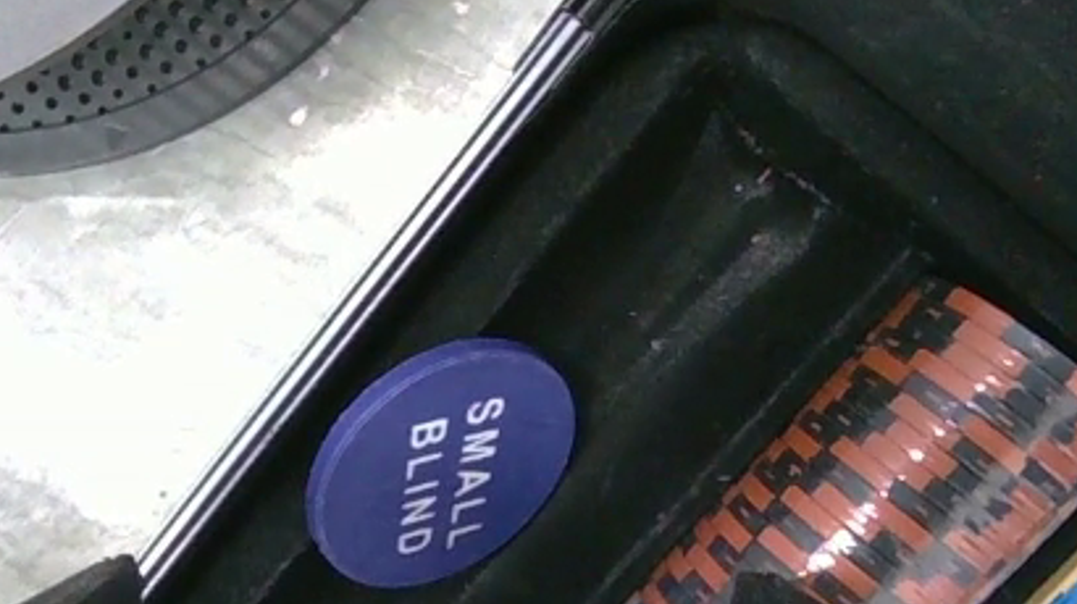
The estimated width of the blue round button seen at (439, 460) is 4.7 centimeters.
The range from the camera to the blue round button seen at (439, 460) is 18.0 centimeters.
